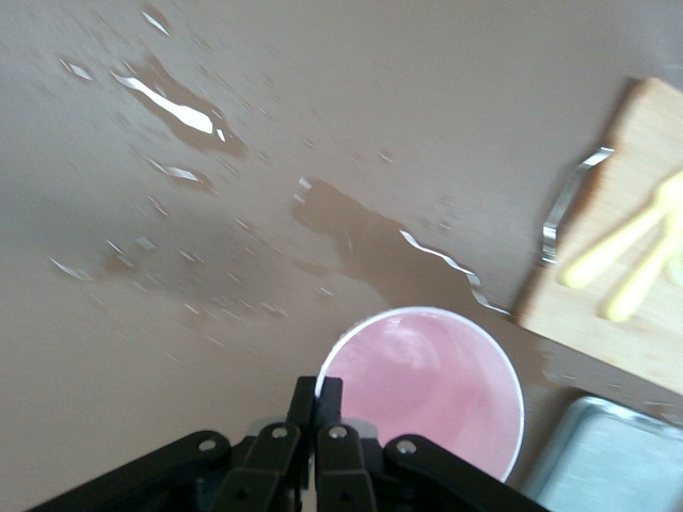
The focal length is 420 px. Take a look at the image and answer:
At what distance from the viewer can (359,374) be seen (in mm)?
199

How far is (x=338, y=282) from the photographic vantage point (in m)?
0.358

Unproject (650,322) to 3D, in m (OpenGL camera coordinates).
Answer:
(0.292, -0.059, -0.391)

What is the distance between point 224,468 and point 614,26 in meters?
0.429

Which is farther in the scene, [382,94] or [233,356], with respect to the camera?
[233,356]

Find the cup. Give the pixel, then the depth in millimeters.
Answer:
[427,388], 193 millimeters

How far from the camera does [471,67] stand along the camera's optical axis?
336mm

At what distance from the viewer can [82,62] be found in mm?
298

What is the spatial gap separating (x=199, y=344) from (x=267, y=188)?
0.145m

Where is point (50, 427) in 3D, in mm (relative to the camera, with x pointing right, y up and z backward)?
(-251, -142, -350)

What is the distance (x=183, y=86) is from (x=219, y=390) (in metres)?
0.253

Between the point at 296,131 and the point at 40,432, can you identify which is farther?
the point at 40,432

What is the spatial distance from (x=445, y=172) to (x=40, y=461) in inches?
16.85

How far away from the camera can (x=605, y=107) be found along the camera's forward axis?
14.07 inches

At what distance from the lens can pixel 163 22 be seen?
0.300 m

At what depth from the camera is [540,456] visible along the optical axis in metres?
0.414

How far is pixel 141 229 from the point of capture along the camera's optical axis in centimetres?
32.8

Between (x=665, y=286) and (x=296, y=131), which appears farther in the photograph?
(x=665, y=286)
